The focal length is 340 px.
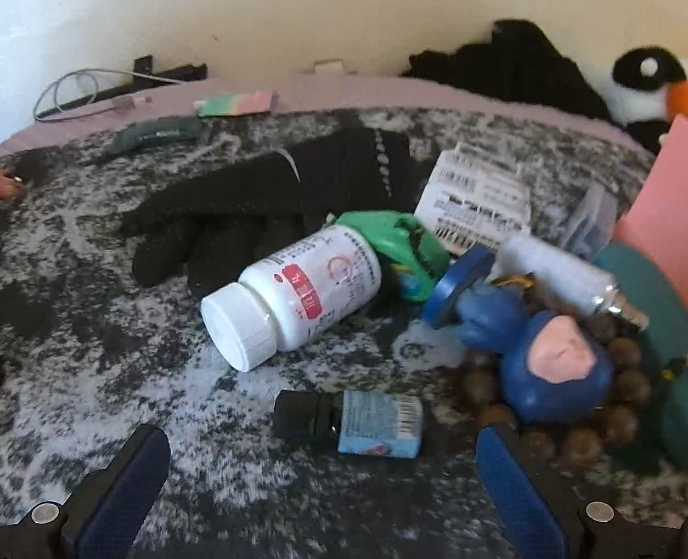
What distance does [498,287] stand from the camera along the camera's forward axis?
180 mm

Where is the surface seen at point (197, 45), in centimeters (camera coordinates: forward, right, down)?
(49.2, -21.7, -36.7)

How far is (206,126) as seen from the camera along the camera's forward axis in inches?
13.16

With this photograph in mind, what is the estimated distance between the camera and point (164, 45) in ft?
1.572

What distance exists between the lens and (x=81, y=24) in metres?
0.413

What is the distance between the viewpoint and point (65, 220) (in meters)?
0.233

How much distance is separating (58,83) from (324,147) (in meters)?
0.565

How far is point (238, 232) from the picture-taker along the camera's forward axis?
8.40 inches

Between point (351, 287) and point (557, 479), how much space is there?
121 millimetres

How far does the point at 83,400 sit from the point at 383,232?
0.533 ft

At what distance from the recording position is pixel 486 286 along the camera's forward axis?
0.588 feet

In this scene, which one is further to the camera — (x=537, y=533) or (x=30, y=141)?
(x=30, y=141)

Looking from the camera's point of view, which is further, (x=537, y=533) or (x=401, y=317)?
(x=401, y=317)

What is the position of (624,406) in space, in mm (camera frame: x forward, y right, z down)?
(135, 127, 53)

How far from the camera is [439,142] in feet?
1.143

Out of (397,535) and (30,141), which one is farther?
(30,141)

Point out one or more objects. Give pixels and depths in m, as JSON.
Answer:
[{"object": "blue figurine", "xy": [545, 356], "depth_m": 0.148}, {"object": "small black-capped blue bottle", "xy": [350, 421], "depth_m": 0.138}, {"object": "black glove", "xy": [264, 202], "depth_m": 0.218}, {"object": "white pill bottle", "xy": [289, 298], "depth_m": 0.156}]

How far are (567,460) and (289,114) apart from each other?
36.7cm
